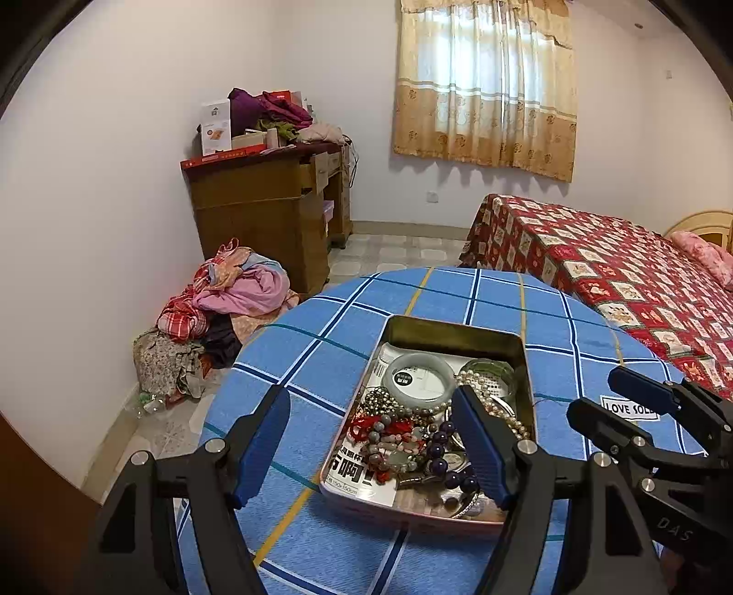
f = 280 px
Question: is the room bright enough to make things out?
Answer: Yes, the room is well lit and most things are easy to make out.

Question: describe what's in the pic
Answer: Black gripper fingers are over a tin of beads and bangles on a blue checked table, in a bedroom with a bed, a wooden desk and a pile of clothes.

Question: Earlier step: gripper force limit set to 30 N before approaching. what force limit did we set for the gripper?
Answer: 30 N

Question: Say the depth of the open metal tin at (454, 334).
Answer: 29.2 centimeters

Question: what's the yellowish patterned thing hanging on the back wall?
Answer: It's a curtain over a window.

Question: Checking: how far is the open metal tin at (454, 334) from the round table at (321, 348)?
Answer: 14.6 centimeters

